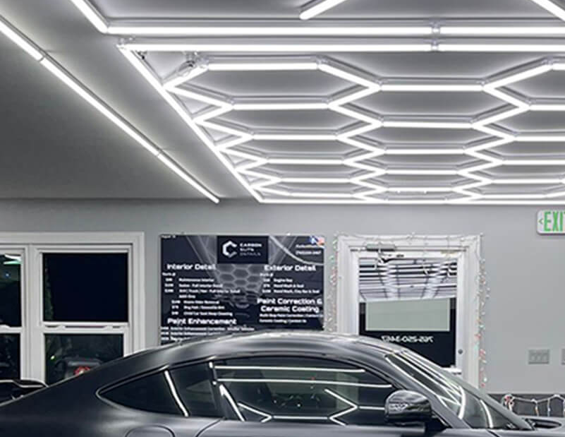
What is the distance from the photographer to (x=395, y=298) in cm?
872

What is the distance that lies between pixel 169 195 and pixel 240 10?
16.7 ft

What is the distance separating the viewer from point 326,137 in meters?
5.86

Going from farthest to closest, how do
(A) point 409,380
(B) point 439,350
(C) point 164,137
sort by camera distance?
(B) point 439,350, (C) point 164,137, (A) point 409,380

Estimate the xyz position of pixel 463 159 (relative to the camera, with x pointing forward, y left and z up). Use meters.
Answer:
(6.57, -1.24, 0.41)

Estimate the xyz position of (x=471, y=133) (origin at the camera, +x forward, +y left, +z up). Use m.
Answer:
(5.69, -1.12, 0.50)

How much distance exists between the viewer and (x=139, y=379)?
3.69 metres

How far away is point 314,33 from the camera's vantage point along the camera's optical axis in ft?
12.2

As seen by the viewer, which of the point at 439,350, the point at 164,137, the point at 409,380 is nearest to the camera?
the point at 409,380

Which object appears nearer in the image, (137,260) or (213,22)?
(213,22)

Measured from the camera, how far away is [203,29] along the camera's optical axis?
369 cm

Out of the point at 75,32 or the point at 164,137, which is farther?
the point at 164,137

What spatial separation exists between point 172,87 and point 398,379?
5.90 feet

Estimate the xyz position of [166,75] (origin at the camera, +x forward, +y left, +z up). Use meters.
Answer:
(4.52, 0.52, 0.65)

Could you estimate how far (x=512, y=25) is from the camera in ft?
11.6

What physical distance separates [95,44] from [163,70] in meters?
0.67

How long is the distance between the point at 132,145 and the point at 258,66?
6.32 feet

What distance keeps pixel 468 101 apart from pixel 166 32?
1.83 m

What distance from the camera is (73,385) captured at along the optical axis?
12.2 feet

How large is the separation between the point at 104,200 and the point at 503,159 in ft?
13.0

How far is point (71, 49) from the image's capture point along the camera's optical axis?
3928 millimetres

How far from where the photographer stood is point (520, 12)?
3.44 m

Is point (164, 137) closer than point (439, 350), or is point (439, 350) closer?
point (164, 137)
